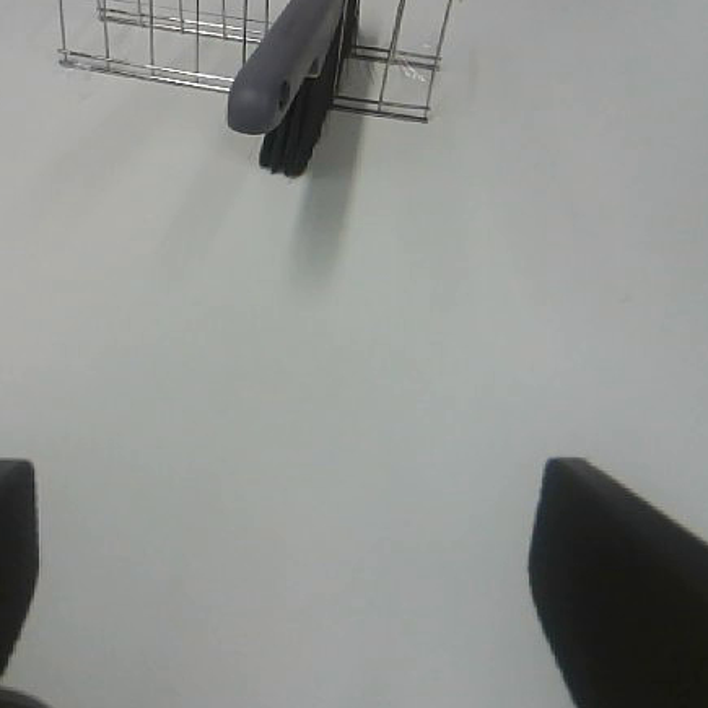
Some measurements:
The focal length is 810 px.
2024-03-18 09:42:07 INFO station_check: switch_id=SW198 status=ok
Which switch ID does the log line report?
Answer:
The log line reports switch ID SW198.
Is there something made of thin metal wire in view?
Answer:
Yes, near the top.
The gripper must shift which way to line up with the spot at pixel 295,39, left or right?
Answer:
Aligning the TCP with the spot at pixel 295,39 requires a shift to the right.
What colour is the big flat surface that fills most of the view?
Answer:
It is a pale greyish white.
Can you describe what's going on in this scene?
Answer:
A mostly bare, pale surface fills the view, with a wire rack or basket at the top edge. A dark object with a rounded grey end pokes out from the wire. Dark gripper fingers show at the lower left and right, and nothing is between them.
As the gripper's camera sees it, which way, up or down, to aim at the spot at pixel 295,39?
Answer:
Aiming the end effector at the spot at pixel 295,39 requires, in the camera image, a move up.
